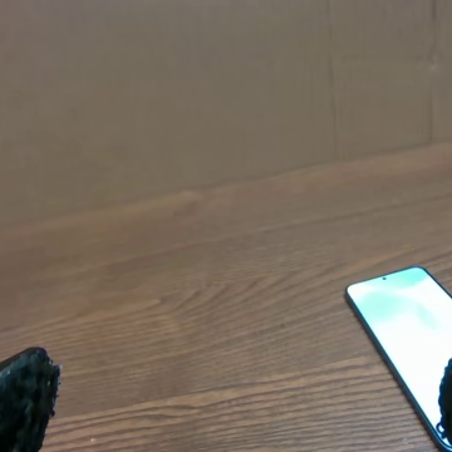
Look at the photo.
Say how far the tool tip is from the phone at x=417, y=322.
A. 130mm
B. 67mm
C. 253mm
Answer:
C. 253mm
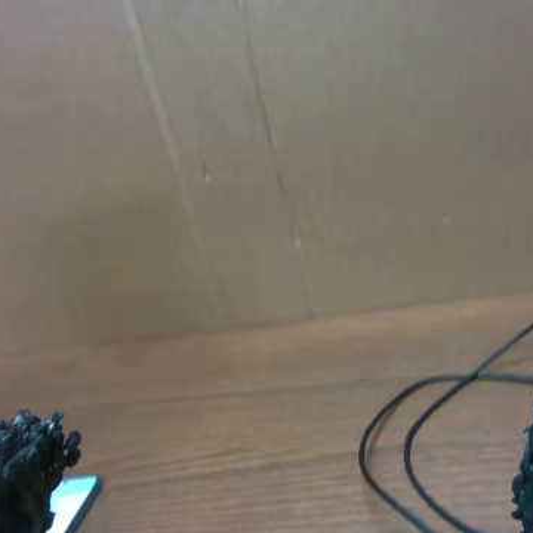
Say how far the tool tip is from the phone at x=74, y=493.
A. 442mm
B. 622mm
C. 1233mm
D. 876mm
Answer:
A. 442mm
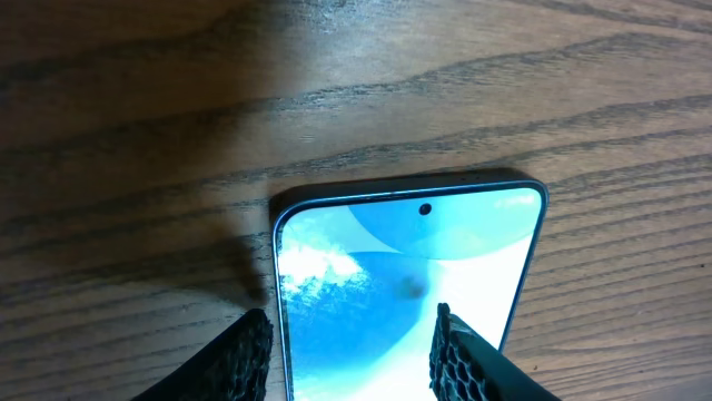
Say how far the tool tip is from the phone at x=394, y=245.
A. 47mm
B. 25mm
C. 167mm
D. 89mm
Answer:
B. 25mm
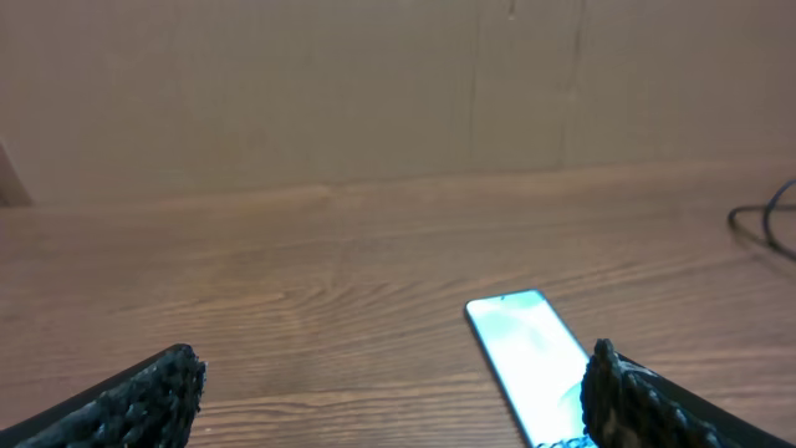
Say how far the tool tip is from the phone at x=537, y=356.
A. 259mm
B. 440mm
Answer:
A. 259mm
